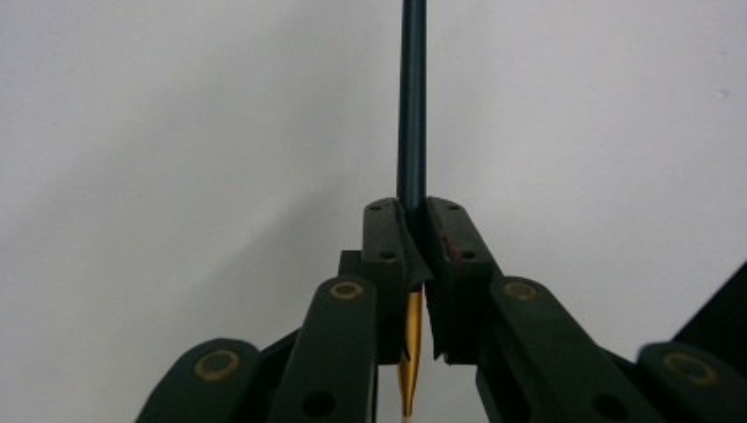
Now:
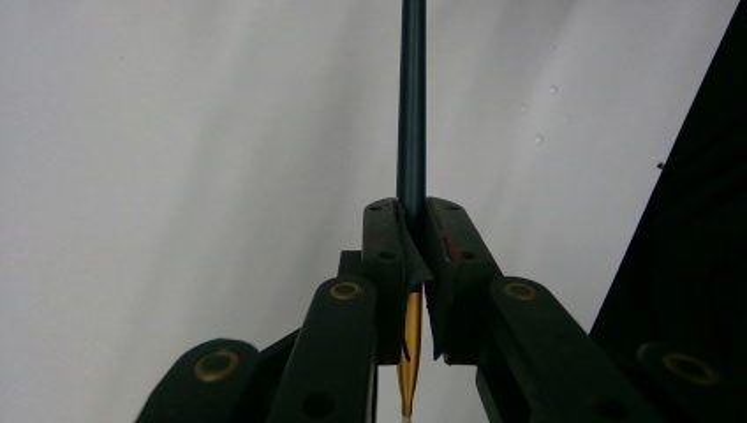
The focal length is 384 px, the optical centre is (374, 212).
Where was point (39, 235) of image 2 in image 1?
out of view
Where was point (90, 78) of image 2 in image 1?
out of view
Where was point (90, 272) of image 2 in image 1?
[159, 20]
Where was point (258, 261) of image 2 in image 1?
[376, 96]
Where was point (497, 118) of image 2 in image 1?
[688, 62]
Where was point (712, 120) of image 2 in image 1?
out of view
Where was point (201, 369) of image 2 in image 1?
on the gripper
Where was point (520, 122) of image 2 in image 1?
[708, 76]
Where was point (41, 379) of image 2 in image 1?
[26, 124]
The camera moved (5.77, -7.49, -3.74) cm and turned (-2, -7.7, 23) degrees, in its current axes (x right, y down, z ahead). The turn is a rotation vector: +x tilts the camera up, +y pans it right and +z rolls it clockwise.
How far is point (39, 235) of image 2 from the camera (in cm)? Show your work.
Match in image 1: out of view, so can't triangulate
Depth by eye ≈ 19.3 cm
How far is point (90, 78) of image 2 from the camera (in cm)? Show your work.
Match in image 1: out of view, so can't triangulate
Depth by eye ≈ 18.8 cm
